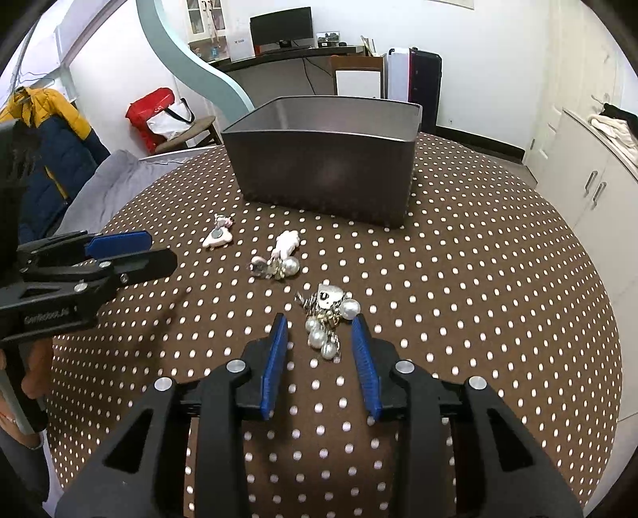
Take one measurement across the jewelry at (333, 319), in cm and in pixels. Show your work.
Physical size ≈ 2.9 cm
Opposite edges: (305, 328), (359, 312)
Apparent size = √((359 - 305)² + (328 - 312)²) = 56 px
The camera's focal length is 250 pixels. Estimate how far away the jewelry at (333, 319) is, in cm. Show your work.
Depth = focal length · physical size / apparent size = 250 · 2.9 / 56 = 12.9 cm
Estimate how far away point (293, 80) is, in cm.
171.0
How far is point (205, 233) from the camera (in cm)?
18.6
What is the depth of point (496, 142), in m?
1.549
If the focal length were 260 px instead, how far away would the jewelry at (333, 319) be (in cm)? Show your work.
Depth = focal length · physical size / apparent size = 260 · 2.9 / 56 = 13.5 cm
